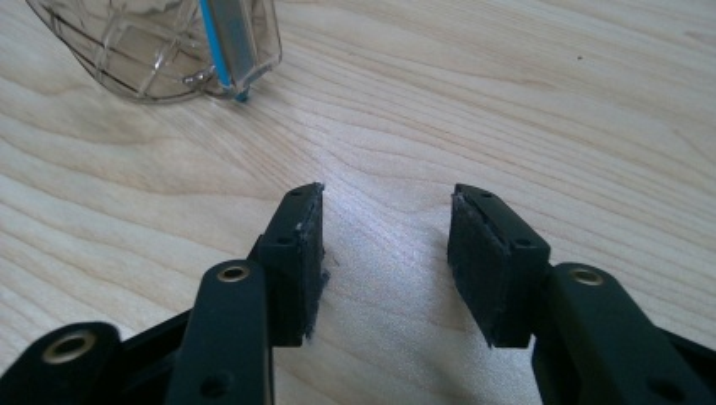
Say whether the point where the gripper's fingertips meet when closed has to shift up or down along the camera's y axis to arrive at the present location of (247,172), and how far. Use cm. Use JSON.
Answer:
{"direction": "up", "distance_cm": 1.9}

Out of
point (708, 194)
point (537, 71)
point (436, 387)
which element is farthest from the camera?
point (537, 71)

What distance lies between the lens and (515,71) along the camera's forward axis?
0.490ft

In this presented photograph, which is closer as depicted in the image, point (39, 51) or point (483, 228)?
point (483, 228)

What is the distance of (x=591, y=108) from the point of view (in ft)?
0.454

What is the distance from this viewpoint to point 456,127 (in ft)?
0.443

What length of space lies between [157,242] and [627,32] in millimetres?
207

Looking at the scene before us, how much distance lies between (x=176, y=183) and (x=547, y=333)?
117 mm

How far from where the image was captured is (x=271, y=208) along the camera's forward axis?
4.70 inches

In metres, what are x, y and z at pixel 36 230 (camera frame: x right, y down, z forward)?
(-0.103, 0.009, 0.118)

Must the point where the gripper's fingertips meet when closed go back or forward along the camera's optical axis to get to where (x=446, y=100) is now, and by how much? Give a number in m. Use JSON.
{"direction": "forward", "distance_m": 0.030}

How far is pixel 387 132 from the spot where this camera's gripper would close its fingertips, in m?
0.041

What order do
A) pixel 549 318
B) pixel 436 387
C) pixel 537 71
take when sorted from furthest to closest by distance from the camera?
pixel 537 71 > pixel 436 387 > pixel 549 318

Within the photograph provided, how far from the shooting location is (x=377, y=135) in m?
0.134

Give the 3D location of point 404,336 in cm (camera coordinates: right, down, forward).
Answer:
(1.3, 3.6, 9.8)

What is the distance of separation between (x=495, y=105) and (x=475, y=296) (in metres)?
0.087

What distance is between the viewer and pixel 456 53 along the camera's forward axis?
0.156 m

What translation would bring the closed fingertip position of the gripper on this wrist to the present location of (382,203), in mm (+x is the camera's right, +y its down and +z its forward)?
(-1, -8, 7)

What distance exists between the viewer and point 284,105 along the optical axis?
5.62 inches

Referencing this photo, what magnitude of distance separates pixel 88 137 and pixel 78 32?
0.038 m

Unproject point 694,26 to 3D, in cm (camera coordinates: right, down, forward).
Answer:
(15.0, -7.9, 16.2)

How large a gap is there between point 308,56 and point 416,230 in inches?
3.63

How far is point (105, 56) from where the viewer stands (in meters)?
0.125

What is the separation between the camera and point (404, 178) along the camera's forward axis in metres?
0.124

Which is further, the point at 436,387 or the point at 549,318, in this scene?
the point at 436,387

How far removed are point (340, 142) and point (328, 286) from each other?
0.175ft

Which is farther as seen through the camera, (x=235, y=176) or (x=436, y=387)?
(x=235, y=176)
